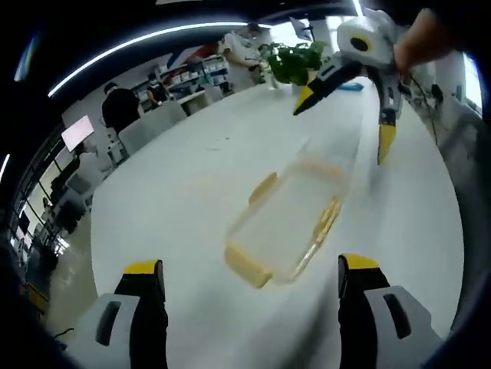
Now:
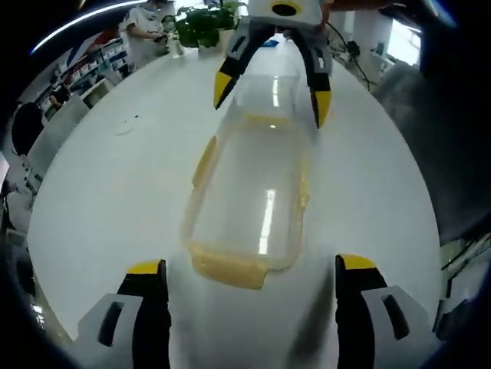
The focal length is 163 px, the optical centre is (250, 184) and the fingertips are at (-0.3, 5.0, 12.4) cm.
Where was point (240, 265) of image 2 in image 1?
[252, 264]
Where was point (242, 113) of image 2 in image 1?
[307, 159]
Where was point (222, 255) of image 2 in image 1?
[243, 253]
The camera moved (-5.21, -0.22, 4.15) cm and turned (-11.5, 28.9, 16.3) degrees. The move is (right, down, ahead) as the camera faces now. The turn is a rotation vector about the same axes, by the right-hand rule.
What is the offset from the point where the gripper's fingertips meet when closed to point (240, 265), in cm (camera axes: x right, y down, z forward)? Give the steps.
Match in image 1: (252, 264)
Lens distortion: small
With the camera's turn undone = (252, 264) rotated by (11.5, -28.9, -16.3) degrees = (187, 240)
Shift in x = 187 - 240 = -53 px
Pixels from centre = 187 - 250 = -63 px
Depth = (focal length * move right - pixels from centre * move ahead) / shift = (163 * (-5.21) - (-63) * 4.15) / (-53) = (-849.23 - (-261.45)) / (-53) = -587.78 / (-53) = 11.1 cm
Right of the camera: about -0.7 cm
Down from the camera: about 6.1 cm
From the fingertips = (right, down, depth) - fingertips = (-0.7, 6.1, 11.1) - (-0.3, 5.0, 12.4) = (-0.4, 1.1, -1.3) cm
Between the fingers? maybe
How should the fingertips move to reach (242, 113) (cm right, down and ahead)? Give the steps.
Match in image 1: (307, 159)
Lens distortion: too large to triangulate
Depth by eye: about 24.2 cm
Right of the camera: about -1.3 cm
Down from the camera: about -11.3 cm
From the fingertips = (right, down, depth) - fingertips = (-1.3, -11.3, 24.2) - (-0.3, 5.0, 12.4) = (-1.0, -16.3, 11.8) cm
Between the fingers? no
